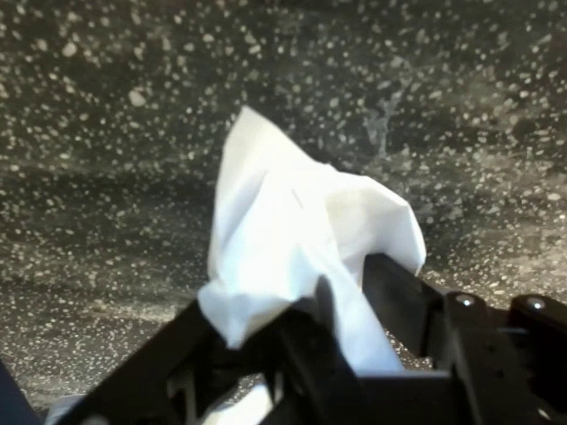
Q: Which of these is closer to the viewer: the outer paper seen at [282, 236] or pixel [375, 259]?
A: The outer paper seen at [282, 236]
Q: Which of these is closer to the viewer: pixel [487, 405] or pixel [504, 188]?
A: Pixel [487, 405]
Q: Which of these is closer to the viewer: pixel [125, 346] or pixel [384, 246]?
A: Pixel [384, 246]
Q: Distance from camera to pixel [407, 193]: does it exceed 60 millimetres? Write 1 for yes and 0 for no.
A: 1
